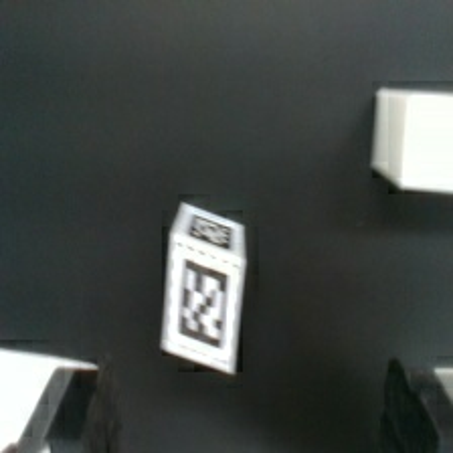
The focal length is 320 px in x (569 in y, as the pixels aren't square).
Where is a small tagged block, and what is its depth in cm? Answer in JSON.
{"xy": [207, 265], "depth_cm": 13.4}
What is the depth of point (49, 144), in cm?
16.0
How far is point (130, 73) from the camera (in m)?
0.15
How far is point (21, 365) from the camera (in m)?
0.18
